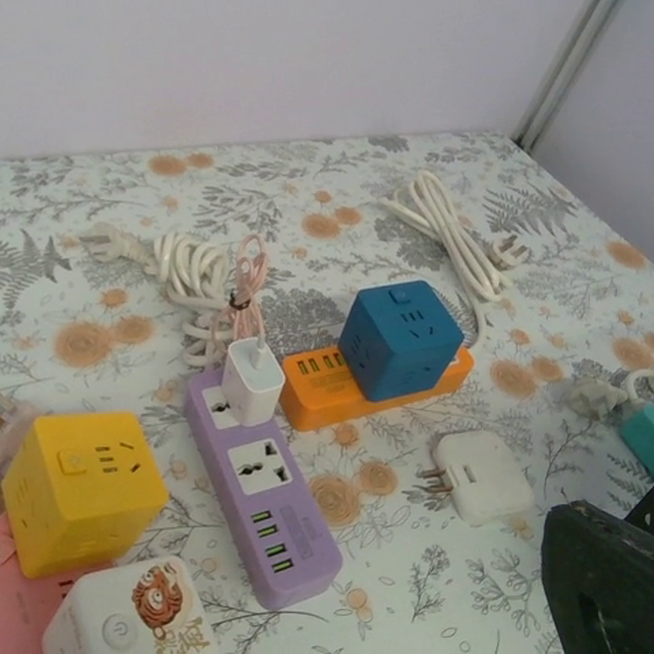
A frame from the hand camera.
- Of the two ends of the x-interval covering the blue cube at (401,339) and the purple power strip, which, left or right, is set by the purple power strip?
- left
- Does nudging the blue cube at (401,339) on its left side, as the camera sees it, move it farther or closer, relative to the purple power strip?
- farther
